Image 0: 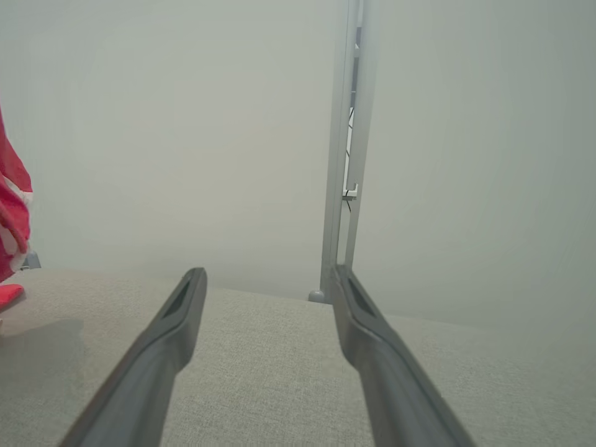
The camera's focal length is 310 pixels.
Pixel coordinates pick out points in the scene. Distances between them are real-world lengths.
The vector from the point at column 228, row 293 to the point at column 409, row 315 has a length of 442 millimetres.
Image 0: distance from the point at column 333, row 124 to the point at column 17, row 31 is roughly 823 millimetres
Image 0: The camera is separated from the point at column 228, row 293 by 437 millimetres.
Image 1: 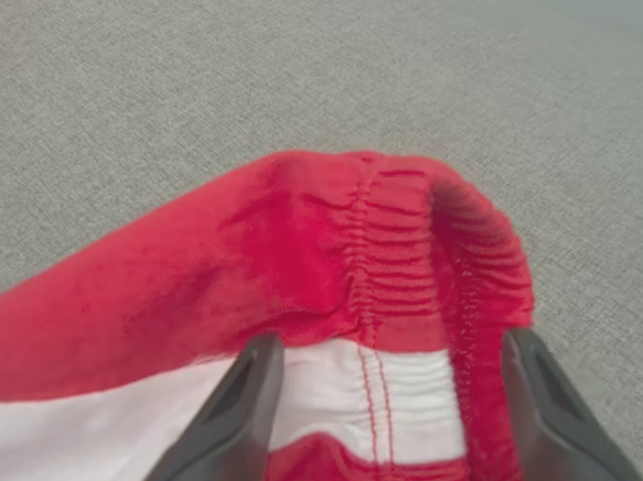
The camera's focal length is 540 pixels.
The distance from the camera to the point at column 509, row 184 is 177 millimetres.
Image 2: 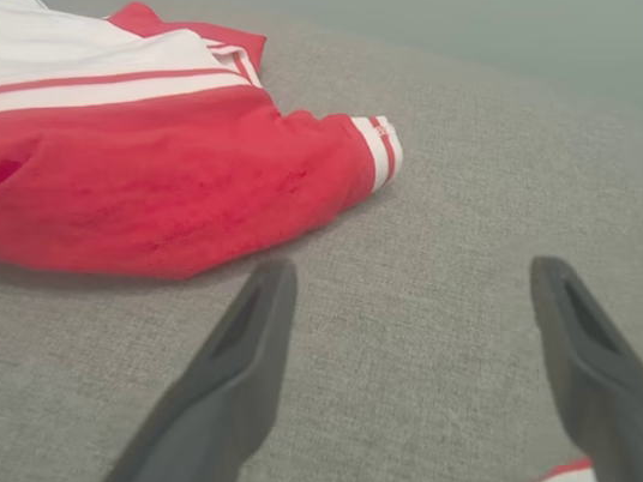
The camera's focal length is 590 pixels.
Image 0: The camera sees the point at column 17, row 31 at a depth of 699 millimetres.
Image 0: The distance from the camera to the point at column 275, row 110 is 654 millimetres.
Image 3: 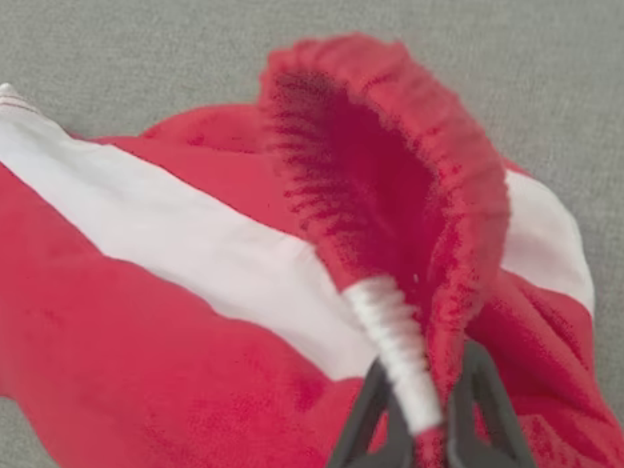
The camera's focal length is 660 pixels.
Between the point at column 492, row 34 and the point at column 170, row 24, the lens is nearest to the point at column 492, row 34.
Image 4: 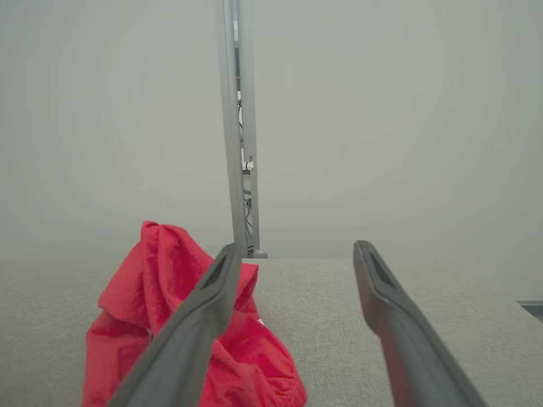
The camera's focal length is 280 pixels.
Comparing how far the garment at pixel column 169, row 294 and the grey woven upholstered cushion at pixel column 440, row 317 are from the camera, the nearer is the garment.
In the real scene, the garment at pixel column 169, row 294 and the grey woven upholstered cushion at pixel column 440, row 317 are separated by 314 millimetres, point to point.
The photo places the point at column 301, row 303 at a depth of 347 millimetres.
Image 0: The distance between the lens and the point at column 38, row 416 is 209 millimetres.
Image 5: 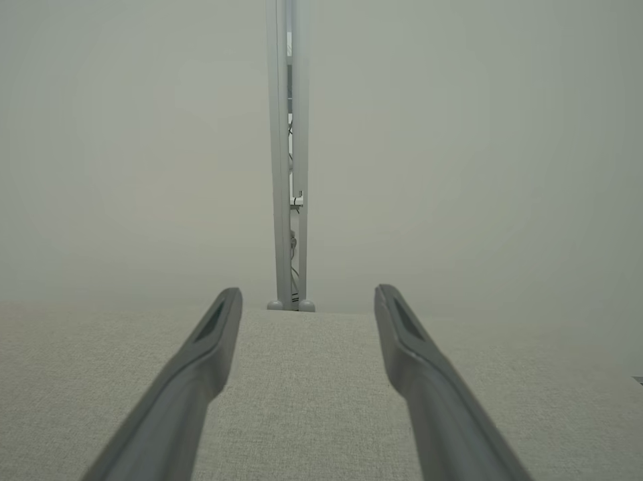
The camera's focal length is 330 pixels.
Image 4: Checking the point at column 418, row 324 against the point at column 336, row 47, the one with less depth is the point at column 418, row 324.
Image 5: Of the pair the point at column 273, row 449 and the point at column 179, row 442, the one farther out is the point at column 273, row 449.
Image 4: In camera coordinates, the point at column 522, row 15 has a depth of 564 millimetres.
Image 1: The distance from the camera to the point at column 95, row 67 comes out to 252 millimetres.
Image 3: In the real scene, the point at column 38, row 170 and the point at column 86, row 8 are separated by 166 millimetres, point to point.
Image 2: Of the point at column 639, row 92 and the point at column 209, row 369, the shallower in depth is the point at column 209, row 369.
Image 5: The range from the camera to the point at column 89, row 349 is 347 millimetres.
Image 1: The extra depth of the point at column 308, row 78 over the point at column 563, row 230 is 57 millimetres.
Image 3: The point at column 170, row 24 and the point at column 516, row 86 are 177 millimetres apart.
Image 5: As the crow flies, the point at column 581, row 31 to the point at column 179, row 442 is 825 millimetres.
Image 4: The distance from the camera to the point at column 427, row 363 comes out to 55 millimetres.
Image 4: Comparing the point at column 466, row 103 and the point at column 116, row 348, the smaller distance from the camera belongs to the point at column 116, row 348.
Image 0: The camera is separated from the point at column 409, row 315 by 691 millimetres.
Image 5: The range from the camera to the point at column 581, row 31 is 599 millimetres.
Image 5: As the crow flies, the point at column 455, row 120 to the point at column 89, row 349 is 694 millimetres.
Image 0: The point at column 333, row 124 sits 642 millimetres from the camera.
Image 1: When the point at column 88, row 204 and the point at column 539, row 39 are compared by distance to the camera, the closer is the point at column 88, row 204.
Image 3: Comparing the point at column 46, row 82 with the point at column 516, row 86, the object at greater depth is the point at column 46, row 82.
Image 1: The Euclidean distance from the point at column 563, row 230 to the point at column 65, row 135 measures 186 millimetres.
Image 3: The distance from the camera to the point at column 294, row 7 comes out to 310 millimetres.
